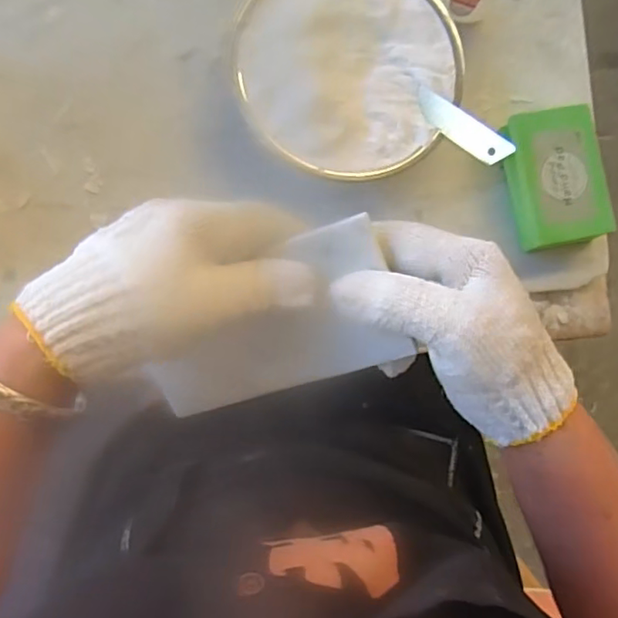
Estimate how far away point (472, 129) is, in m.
0.370
